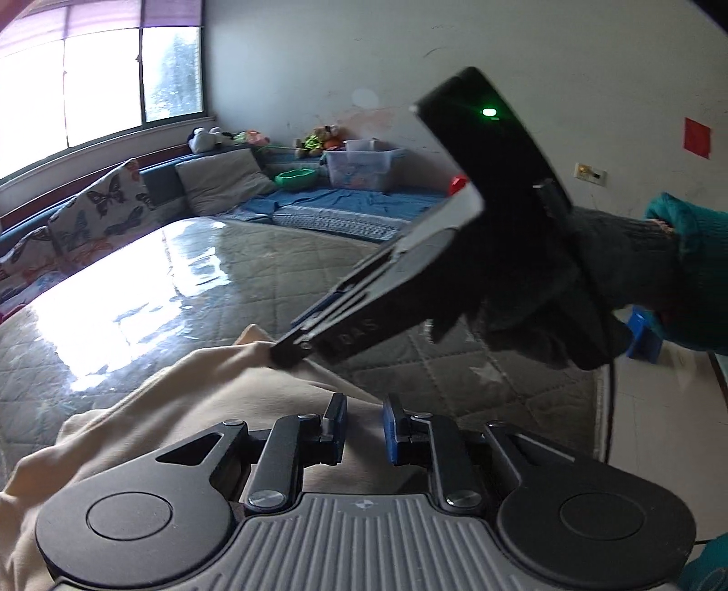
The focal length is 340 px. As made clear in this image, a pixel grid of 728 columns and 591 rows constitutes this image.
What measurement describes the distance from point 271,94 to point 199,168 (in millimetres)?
935

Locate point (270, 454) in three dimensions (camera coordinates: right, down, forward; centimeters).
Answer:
(-2.5, 3.5, 8.2)

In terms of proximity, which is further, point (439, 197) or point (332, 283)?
point (439, 197)

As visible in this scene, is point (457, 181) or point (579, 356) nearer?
point (579, 356)

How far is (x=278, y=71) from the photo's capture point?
6.544 feet

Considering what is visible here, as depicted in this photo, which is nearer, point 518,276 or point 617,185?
point 518,276

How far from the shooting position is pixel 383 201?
5.662 ft

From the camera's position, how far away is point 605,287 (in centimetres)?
13.9

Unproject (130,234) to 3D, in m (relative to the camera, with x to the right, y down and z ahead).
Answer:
(-1.254, -0.456, 1.443)

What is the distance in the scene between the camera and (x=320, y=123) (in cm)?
211.6

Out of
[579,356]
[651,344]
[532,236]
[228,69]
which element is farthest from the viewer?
[228,69]

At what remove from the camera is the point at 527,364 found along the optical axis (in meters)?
0.235

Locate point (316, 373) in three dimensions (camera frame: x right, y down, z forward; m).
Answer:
(-0.032, 0.035, 0.214)

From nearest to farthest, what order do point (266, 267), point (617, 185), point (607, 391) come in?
point (607, 391), point (266, 267), point (617, 185)

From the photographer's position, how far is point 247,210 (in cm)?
177.5

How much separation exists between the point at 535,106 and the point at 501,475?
2030 millimetres

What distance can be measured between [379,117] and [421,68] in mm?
437

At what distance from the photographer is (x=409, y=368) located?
0.236 metres

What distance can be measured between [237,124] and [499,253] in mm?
3079

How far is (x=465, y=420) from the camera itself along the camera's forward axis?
195 mm

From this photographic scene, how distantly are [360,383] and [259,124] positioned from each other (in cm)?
282.1

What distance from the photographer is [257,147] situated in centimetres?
219.0

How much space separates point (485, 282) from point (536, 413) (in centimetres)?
11.2
